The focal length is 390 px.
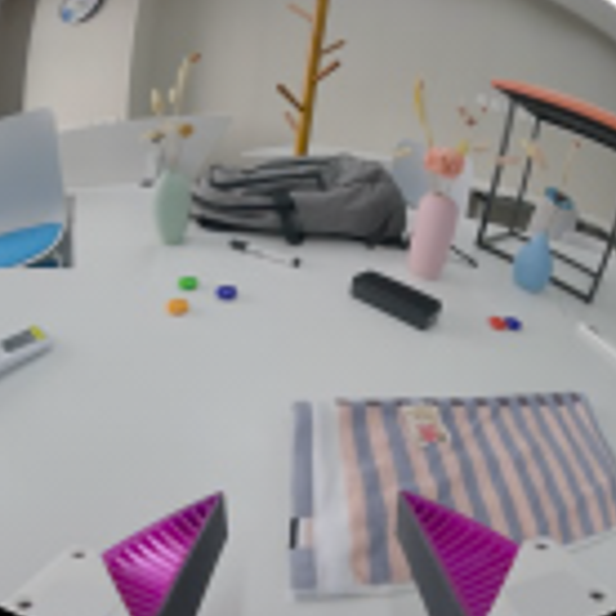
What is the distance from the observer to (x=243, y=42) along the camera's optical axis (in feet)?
7.454

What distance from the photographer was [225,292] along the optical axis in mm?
533

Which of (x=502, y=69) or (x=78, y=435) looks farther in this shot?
(x=502, y=69)

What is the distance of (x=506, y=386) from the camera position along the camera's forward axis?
0.431m

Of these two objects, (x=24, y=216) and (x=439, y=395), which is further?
(x=24, y=216)

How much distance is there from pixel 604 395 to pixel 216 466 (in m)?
0.527

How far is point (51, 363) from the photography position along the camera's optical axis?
36.3 cm

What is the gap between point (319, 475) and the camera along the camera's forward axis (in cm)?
28.2

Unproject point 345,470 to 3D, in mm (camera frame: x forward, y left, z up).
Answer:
(286, -30, -127)

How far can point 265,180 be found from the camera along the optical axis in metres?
0.770

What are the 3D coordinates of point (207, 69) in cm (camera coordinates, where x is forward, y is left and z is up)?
(236.3, 71.7, 174.7)

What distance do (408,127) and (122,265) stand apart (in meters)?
2.583

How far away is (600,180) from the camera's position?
2688 mm

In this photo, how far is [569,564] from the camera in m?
0.067

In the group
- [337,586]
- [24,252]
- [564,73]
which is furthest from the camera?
[564,73]

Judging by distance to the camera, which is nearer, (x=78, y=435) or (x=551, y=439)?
(x=78, y=435)

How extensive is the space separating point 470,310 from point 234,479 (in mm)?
486

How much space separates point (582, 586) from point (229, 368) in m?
0.376

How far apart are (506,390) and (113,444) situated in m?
0.429

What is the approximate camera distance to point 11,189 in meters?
0.881

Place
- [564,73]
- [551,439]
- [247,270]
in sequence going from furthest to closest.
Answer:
[564,73] → [247,270] → [551,439]

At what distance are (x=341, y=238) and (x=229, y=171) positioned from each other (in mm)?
290

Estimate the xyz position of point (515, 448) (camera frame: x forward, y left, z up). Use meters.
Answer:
(0.326, -0.204, -0.133)
